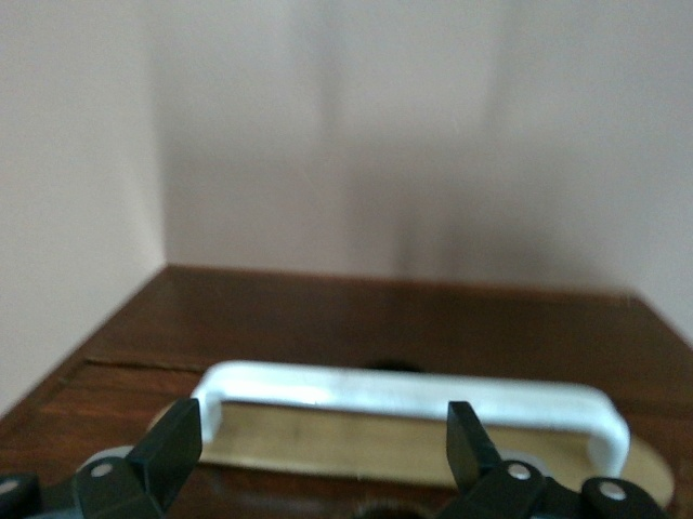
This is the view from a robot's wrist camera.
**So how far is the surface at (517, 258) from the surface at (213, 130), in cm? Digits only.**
22.2

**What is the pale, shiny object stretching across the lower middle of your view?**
It is a white or silver bar handle with bent ends.

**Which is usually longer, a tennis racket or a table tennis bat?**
A tennis racket is usually much longer than a table tennis bat.

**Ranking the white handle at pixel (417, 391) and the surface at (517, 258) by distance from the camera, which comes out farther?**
surface at (517, 258)

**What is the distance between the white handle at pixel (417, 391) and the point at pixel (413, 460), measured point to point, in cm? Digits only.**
3.0

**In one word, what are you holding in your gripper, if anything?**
Nothing

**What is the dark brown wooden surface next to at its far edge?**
A plain pale wall

